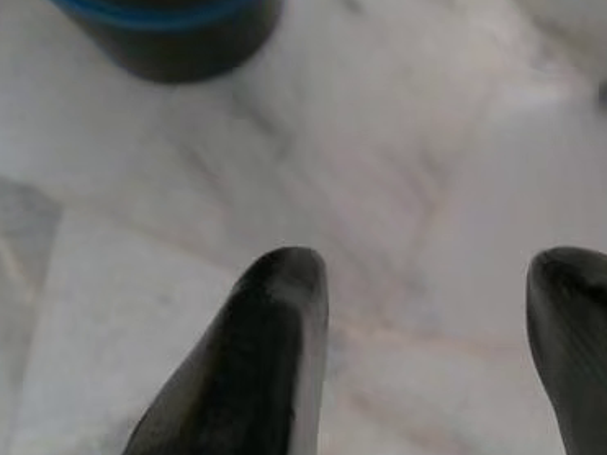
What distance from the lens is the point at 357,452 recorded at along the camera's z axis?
650 mm

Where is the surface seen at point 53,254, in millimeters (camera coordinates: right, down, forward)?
(-267, 28, 723)

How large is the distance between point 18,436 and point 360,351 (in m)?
0.355

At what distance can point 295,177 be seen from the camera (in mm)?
717

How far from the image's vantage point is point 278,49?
2.470 feet

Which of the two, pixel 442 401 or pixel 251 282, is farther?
pixel 442 401

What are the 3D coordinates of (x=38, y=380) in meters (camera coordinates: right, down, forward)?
(-0.271, 0.156, 0.691)

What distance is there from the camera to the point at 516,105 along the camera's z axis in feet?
2.361

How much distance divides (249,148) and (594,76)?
0.395 m

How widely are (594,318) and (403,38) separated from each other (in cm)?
70.8

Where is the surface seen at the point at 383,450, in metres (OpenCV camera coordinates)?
(0.079, 0.219, 0.647)

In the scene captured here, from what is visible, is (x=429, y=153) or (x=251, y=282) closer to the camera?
(x=251, y=282)

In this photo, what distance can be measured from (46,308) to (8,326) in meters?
0.043

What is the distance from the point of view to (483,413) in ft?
2.117

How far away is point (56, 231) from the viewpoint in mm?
730

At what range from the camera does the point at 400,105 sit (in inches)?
28.55

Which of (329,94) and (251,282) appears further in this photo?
(329,94)

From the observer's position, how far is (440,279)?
2.230 ft

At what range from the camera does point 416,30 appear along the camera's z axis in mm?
745

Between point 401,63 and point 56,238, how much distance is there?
16.56 inches

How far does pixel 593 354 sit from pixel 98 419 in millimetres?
669
